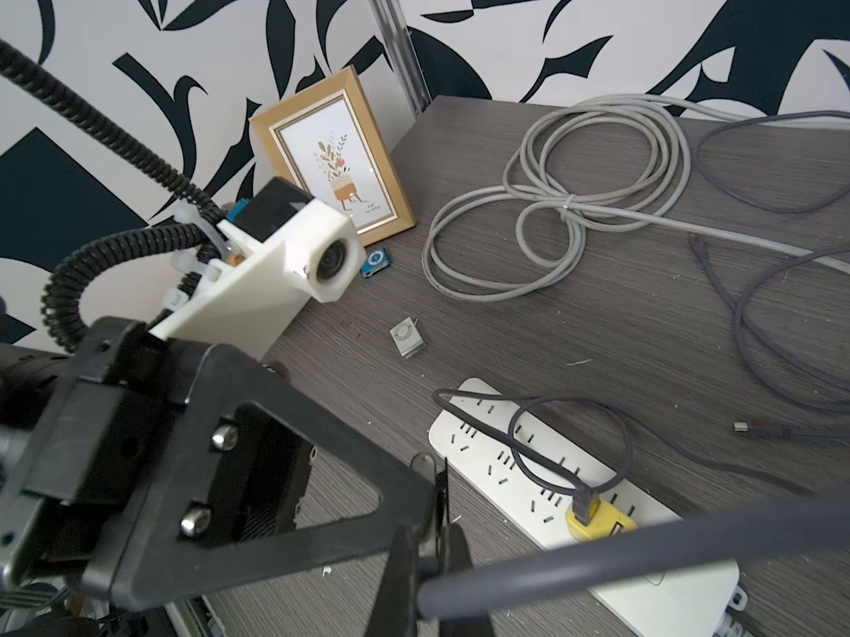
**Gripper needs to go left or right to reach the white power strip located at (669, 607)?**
Right.

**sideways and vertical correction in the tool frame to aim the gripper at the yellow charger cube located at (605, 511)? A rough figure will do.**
Right by 0.11 metres, down by 0.13 metres.

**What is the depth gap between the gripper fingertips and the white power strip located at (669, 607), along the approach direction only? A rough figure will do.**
0.09 metres.

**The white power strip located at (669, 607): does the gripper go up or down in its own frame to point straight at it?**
Down.

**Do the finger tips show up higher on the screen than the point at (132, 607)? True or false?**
True.

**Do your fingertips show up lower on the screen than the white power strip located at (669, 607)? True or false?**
False.

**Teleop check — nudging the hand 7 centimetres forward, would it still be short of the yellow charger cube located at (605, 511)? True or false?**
True.

